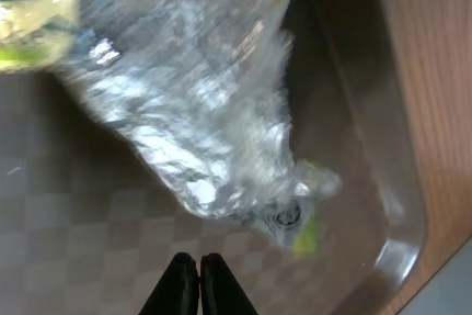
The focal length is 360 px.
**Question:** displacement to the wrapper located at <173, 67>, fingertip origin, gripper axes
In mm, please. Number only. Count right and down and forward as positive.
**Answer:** (-4, -50, +19)

